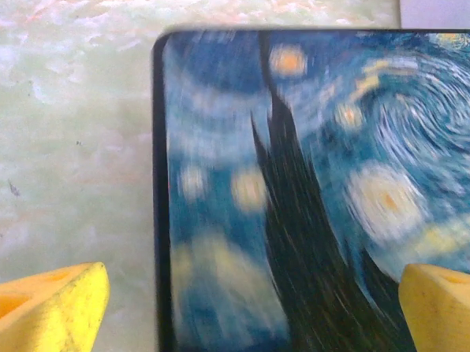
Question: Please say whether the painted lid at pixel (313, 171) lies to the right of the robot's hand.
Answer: yes

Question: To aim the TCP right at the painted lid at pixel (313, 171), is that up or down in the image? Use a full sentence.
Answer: In this camera frame, the fingers aim at the painted lid at pixel (313, 171) once they move up.

